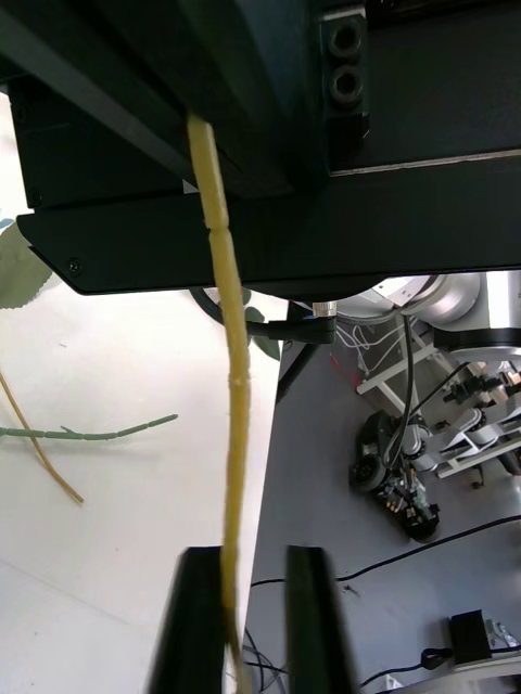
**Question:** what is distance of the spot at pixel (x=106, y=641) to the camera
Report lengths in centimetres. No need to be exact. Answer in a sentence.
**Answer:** Along the camera's viewing axis, the spot at pixel (x=106, y=641) is 31 cm out.

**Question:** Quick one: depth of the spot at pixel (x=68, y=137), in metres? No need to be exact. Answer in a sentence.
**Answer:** The z-distance from the camera to the spot at pixel (x=68, y=137) is 0.09 m.

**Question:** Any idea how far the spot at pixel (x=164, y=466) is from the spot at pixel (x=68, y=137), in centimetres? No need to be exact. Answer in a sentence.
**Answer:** The distance separating the spot at pixel (x=164, y=466) and the spot at pixel (x=68, y=137) is roughly 39 cm.

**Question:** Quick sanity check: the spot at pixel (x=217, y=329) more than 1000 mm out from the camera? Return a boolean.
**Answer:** false

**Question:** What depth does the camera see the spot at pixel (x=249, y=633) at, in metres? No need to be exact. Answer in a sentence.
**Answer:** The spot at pixel (x=249, y=633) has a depth from the camera of 1.29 m.

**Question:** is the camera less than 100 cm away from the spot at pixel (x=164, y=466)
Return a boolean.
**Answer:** true

